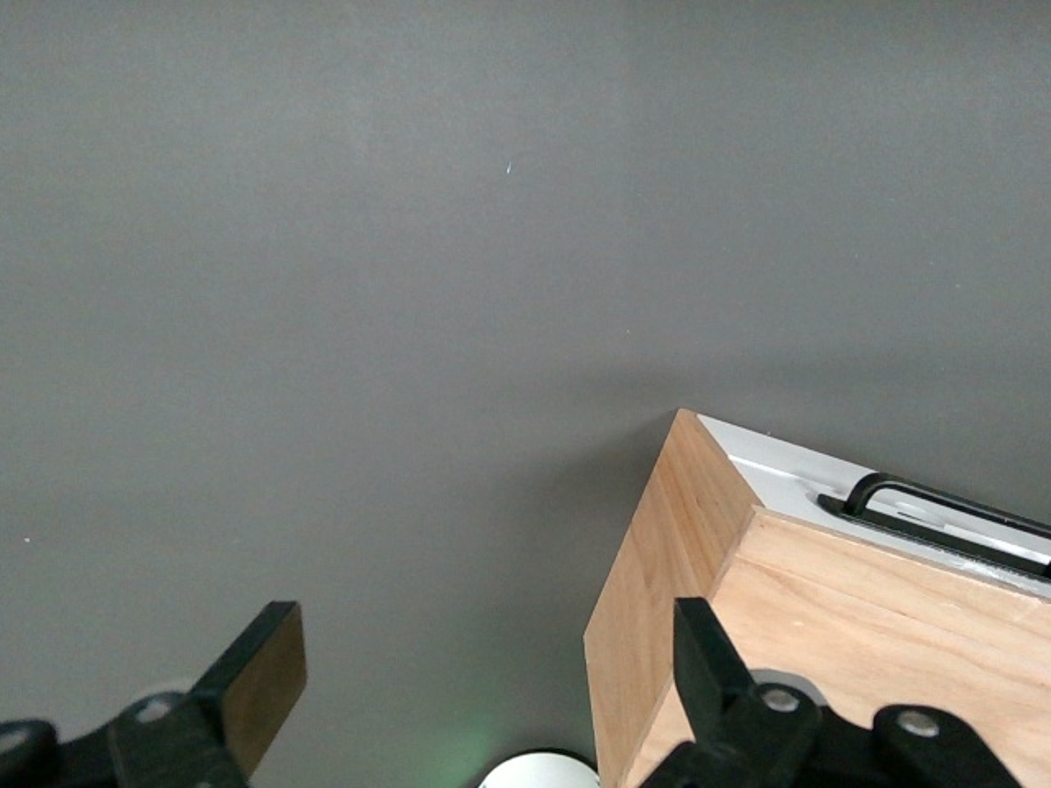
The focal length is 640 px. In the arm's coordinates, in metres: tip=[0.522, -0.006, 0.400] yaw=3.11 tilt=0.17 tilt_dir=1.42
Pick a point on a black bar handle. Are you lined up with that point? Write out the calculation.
Black bar handle: at (874, 483)
Where the gripper would land: (528, 353)
Error right in the picture ≈ 0.232 m
Error up in the picture ≈ -0.061 m
Picture right, in the arm's axes = (cos(yaw), sin(yaw)) = (cos(3.11), sin(3.11)) = (-1.000, 0.032)
Picture up, in the arm's axes = (-sin(yaw), cos(yaw)) = (-0.032, -1.000)
Move = error right × picture right + error up × picture up = 0.232 × (-1.000, 0.032) + (-0.061) × (-0.032, -1.000) = (-0.230, 0.068) m
Target = tip + move = (0.522, -0.006) + (-0.230, 0.068) = (0.292, 0.062) m
Distance to move = √((-0.230)² + 0.068²) = 0.240 m
Lined up (within 0.02 m)? 0.240 ≥ 0.02, so no
